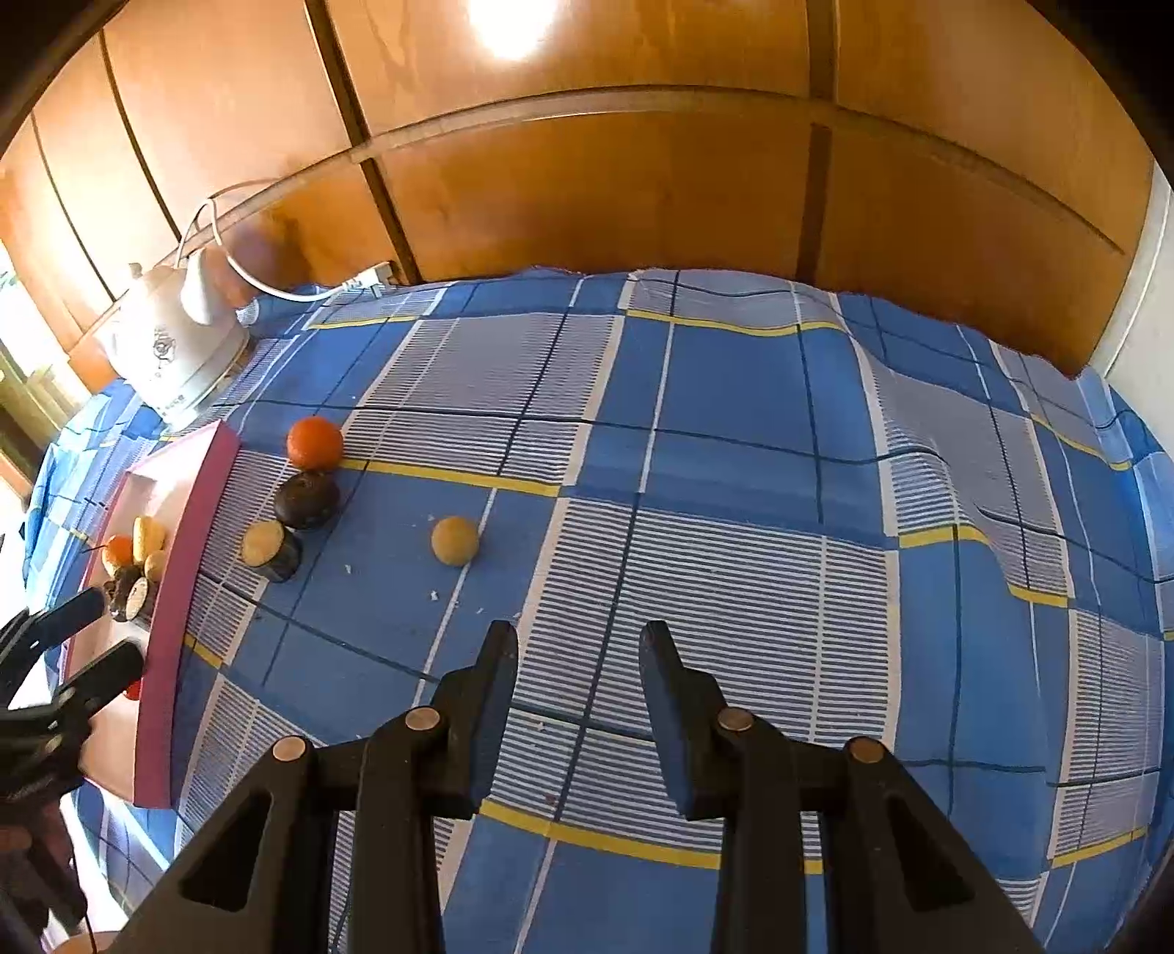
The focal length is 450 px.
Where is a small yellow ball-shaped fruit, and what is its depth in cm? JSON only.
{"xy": [454, 534], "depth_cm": 21.2}
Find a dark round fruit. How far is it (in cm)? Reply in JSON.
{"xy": [307, 498], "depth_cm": 23.3}
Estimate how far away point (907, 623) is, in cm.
16.8
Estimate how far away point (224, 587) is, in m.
0.230
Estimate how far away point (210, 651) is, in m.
0.204
